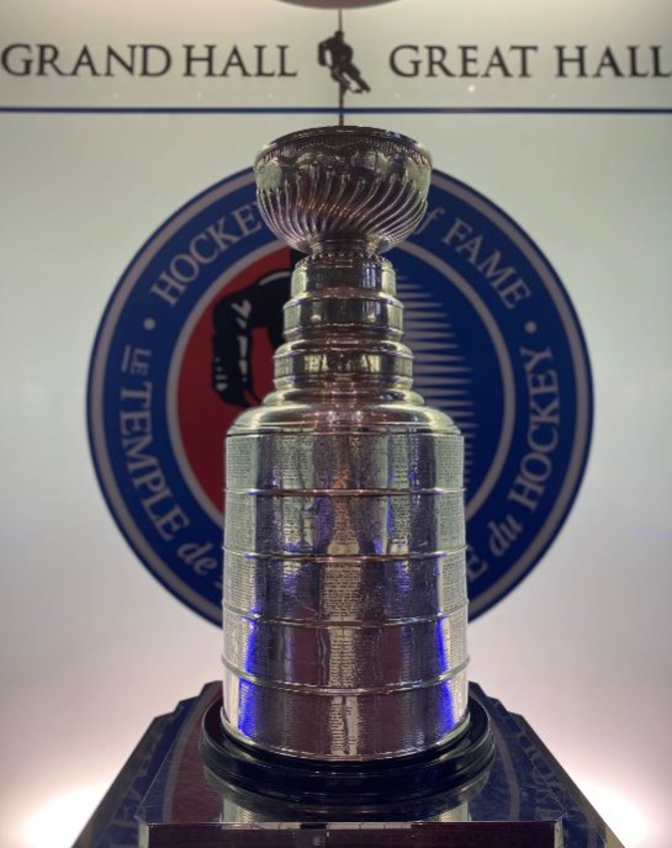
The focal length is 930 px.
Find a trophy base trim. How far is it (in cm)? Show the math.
Pixel: (349, 774)
Endpoints: (208, 767), (490, 762)
Apparent size = √((490 − 208)² + (767 − 762)²) = 282 px
True size ≈ 39.6 cm
Distance = focal length × true size / apparent size = 930 × 39.6 / 282 = 130.6 cm
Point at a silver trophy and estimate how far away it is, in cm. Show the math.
Pixel: (342, 482)
Endpoints: (342, 127), (347, 758)
Apparent size = √((347 − 342)² + (758 − 127)²) = 631 px
True size ≈ 92.7 cm
Distance = focal length × true size / apparent size = 930 × 92.7 / 631 = 136.6 cm
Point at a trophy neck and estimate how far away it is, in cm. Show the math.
Pixel: (343, 327)
Endpoints: (343, 253), (344, 391)
Apparent size = √((344 − 343)² + (391 − 253)²) = 138 px
True size ≈ 21.2 cm
Distance = focal length × true size / apparent size = 930 × 21.2 / 138 = 142.9 cm
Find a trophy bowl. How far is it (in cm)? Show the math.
Pixel: (343, 189)
Endpoints: (258, 190), (428, 187)
Apparent size = √((428 − 258)² + (190 − 187)²) = 170 px
True size ≈ 25.8 cm
Distance = focal length × true size / apparent size = 930 × 25.8 / 170 = 141.1 cm
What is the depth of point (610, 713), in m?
2.092
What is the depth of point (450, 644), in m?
1.407
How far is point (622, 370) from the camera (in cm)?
210.2
